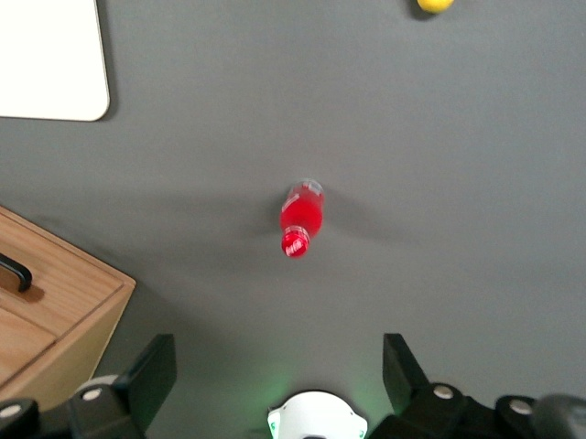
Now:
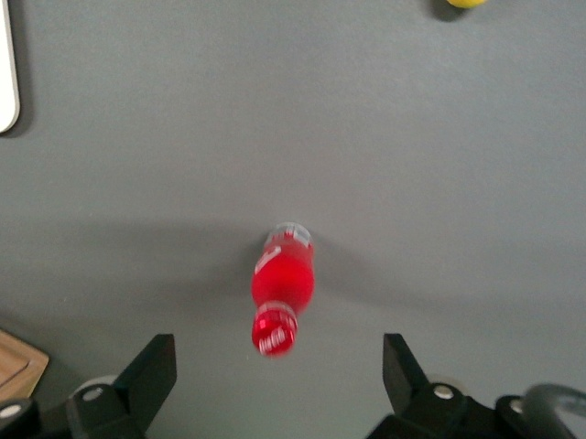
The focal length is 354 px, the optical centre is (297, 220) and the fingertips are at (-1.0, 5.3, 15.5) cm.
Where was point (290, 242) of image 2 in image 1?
[306, 191]
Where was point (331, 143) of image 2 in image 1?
[336, 117]
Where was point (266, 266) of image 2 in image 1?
[289, 206]
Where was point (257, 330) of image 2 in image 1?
[284, 242]
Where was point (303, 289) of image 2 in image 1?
[315, 221]
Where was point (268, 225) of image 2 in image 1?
[290, 181]
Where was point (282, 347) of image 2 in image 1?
[300, 251]
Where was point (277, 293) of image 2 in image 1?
[296, 222]
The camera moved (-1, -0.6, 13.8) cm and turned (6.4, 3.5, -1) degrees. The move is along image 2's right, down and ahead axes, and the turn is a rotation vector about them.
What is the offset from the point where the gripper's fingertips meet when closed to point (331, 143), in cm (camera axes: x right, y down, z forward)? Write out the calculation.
Same point in image 1: (336, 117)
Lens distortion: small
Without the rotation = (336, 117) rotated by (-6.4, -3.5, 1) degrees = (315, 160)
Disparity in y = 160 - 143 = 17 px
Pixels from centre = 160 - 220 = -60 px
Depth = (focal length × move down - pixels from centre × move ahead) / disparity = (354 × (-0.6) - (-60) × 13.8) / 17 = (-212.4 - (-828)) / 17 = 615.6 / 17 = 36.2 cm
Right of the camera = (x - centre x) × depth / focal length = (331 - 297) × 36.2 / 354 = 3.5 cm
Down from the camera = (y - centre y) × depth / focal length = (143 - 220) × 36.2 / 354 = -7.9 cm
From the fingertips = (right, down, depth) - fingertips = (3.5, -7.9, 36.2) - (-1.0, 5.3, 15.5) = (4.5, -13.2, 20.7) cm
Would the fingertips close on that exact spot? no
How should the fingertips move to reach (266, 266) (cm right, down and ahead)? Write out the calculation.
Same point in image 1: (289, 206)
Lens distortion: small
Without the rotation = (289, 206) rotated by (-6.4, -3.5, 1) degrees = (267, 245)
Disparity in y = 245 - 266 = -21 px
Pixels from centre = 245 - 220 = 25 px
Depth = (focal length × move down - pixels from centre × move ahead) / disparity = (354 × (-0.6) - 25 × 13.8) / (-21) = (-212.4 - 345) / (-21) = -557.4 / (-21) = 26.5 cm
Right of the camera = (x - centre x) × depth / focal length = (266 - 297) × 26.5 / 354 = -2.3 cm
Down from the camera = (y - centre y) × depth / focal length = (266 - 220) × 26.5 / 354 = 3.4 cm
From the fingertips = (right, down, depth) - fingertips = (-2.3, 3.4, 26.5) - (-1.0, 5.3, 15.5) = (-1.3, -1.9, 11.0) cm
Would the fingertips close on that exact spot? no
